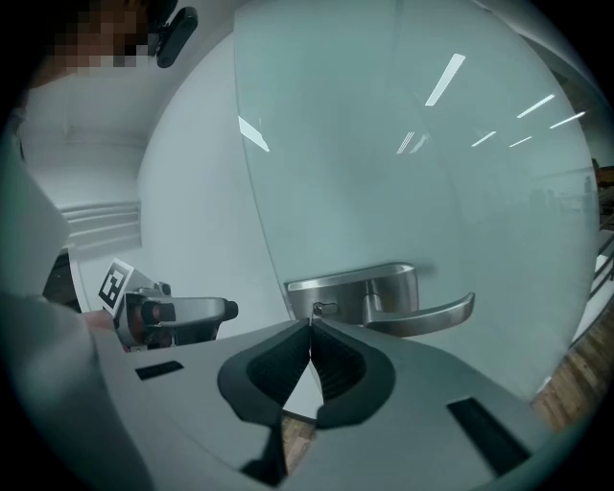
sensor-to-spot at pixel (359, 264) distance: 18.0 cm.
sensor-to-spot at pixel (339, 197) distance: 17.6 cm.
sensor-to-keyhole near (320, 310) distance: 18.0 cm.
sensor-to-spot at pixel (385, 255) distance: 16.9 cm.
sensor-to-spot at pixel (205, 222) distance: 26.1 cm.
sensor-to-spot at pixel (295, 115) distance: 17.8 cm.
